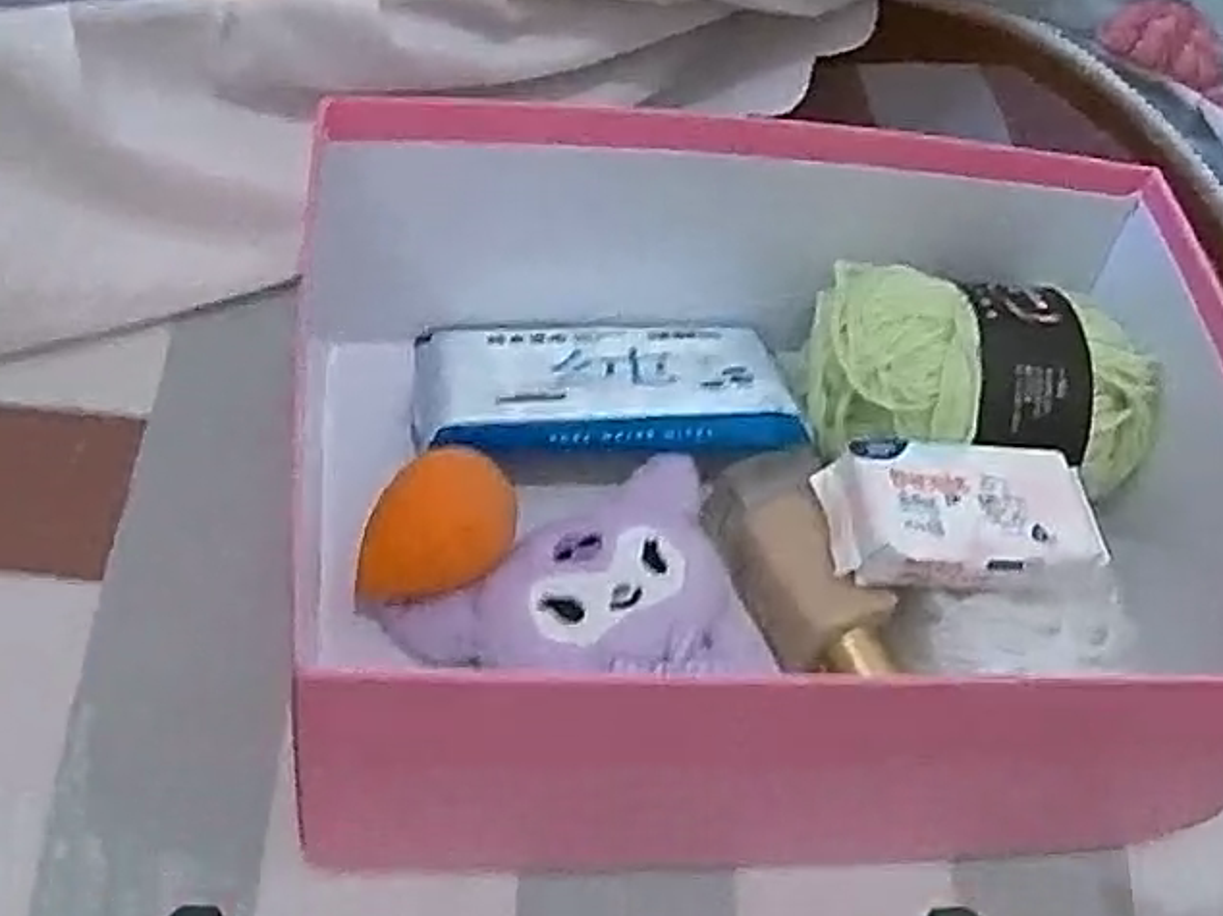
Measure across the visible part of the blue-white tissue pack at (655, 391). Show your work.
True size ≈ 11.7 cm
Opposite edges: (415, 395), (787, 389)
Size in the image = √((787 − 415)² + (395 − 389)²) = 372 px
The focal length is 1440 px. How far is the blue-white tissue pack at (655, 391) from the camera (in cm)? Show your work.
Depth = focal length × true size ÷ size in the image = 1440 × 11.7 ÷ 372 = 45.3 cm
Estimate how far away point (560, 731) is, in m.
0.323
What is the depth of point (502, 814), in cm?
35.8
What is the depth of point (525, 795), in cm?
35.0
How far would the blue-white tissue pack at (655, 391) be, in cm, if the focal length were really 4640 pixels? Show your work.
Depth = focal length × true size ÷ size in the image = 4640 × 11.7 ÷ 372 = 145.9 cm
